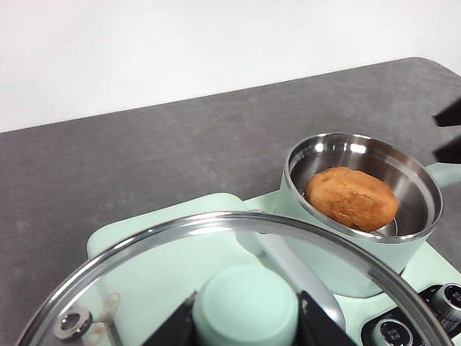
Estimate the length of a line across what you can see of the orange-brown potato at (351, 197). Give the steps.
Physical size ≈ 9.2 cm
Opposite edges: (309, 179), (395, 216)
Size in the image = √((395 - 309)² + (216 - 179)²) = 94 px
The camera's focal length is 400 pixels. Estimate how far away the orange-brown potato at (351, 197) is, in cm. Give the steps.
Distance = focal length · physical size / size in the image = 400 · 9.2 / 94 = 39.1 cm
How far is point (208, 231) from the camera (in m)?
0.198
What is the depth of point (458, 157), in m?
0.249
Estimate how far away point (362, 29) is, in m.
0.832
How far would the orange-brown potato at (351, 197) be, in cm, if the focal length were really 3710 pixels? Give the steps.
Distance = focal length · physical size / size in the image = 3710 · 9.2 / 94 = 363.1 cm
